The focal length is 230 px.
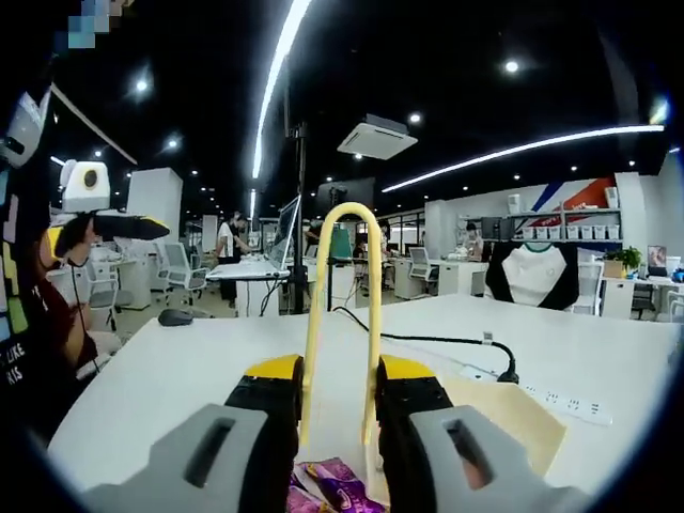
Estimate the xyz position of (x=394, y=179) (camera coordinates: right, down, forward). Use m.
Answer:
(1.256, -1.741, 4.821)

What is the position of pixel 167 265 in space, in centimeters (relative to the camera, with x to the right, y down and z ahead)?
(-232.9, 14.0, 237.9)

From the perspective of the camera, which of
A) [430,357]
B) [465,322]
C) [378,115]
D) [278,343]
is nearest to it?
[430,357]

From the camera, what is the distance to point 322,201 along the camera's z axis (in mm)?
2050

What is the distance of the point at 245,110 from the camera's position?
236.4cm

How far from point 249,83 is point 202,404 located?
2.860 meters

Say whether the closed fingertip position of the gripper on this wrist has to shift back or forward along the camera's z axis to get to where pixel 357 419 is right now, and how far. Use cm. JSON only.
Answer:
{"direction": "forward", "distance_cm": 8.0}

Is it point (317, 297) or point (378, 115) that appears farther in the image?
point (378, 115)

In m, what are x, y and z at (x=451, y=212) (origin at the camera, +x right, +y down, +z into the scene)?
(3.004, -1.161, 5.446)

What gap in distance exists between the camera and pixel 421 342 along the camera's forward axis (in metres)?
0.429

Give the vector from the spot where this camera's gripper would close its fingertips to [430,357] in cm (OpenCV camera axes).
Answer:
(15.3, 13.1, 22.9)

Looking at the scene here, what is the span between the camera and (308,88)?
7.046 feet

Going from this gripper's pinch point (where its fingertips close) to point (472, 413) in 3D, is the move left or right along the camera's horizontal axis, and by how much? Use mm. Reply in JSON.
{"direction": "right", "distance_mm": 32}

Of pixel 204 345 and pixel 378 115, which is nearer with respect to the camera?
pixel 204 345

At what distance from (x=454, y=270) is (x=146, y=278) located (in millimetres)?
4689

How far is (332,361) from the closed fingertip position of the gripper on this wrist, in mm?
268

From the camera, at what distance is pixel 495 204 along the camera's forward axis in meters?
4.273

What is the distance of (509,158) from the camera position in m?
3.099

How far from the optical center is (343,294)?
6.668 feet

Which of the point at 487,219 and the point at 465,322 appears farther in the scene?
the point at 487,219

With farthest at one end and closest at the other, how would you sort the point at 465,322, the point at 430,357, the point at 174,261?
the point at 174,261
the point at 465,322
the point at 430,357

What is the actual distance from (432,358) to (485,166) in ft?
15.741

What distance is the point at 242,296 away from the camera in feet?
6.077

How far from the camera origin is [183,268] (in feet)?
7.251

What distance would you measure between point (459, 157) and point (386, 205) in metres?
2.405

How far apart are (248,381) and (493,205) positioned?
18.884ft

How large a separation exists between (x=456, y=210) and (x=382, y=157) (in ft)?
9.998
